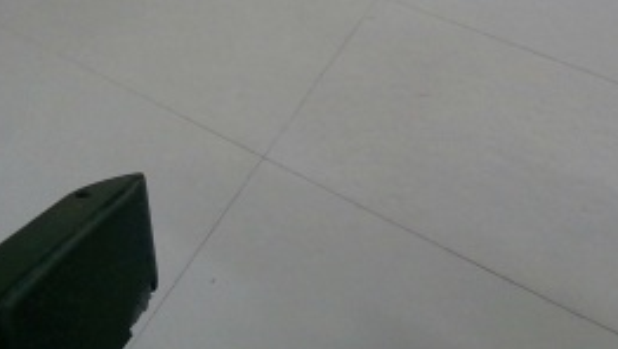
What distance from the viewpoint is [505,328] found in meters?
0.161

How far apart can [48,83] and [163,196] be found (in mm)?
82

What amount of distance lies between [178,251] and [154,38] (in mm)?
102

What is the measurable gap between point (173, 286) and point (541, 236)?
12.9cm

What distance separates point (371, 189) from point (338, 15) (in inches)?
3.38

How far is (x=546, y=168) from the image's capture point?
181 millimetres

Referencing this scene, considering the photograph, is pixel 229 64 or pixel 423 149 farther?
pixel 229 64

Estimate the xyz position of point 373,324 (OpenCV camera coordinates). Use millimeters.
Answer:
(22, 49, 168)

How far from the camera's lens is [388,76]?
209 mm

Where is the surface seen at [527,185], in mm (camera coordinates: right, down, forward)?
(79, 4, 180)

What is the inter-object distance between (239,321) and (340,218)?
49 mm

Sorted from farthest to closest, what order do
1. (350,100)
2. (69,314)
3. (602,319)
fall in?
(350,100) → (602,319) → (69,314)

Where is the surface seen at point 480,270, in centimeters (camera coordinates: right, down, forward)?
(5.8, 3.2, 17.0)

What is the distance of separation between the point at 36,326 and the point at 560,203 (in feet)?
0.542

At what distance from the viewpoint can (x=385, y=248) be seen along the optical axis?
17.8 centimetres

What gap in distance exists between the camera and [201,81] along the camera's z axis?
22.1cm

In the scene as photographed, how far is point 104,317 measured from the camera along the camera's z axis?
0.079 meters

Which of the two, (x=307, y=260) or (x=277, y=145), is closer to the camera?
(x=307, y=260)

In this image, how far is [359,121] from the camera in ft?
0.661

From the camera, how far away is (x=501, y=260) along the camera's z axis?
0.170 metres

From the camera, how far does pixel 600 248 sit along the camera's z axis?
16.7 centimetres

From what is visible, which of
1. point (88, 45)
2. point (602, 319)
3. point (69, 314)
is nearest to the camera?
point (69, 314)

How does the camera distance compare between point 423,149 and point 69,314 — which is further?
point 423,149
